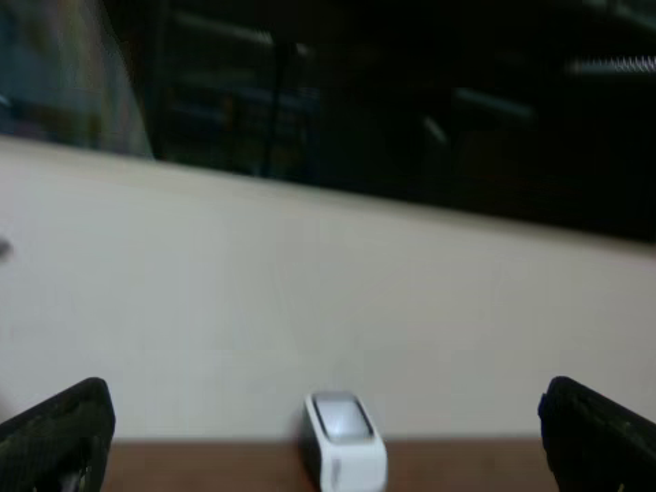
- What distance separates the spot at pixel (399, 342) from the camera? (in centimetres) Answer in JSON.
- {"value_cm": 71.8}
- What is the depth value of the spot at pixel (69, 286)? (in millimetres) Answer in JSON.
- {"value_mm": 565}
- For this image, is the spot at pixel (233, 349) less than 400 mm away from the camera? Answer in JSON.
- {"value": false}
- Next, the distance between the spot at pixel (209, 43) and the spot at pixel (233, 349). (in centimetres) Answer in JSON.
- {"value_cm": 53.2}
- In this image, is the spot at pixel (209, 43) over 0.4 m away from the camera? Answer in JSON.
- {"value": true}
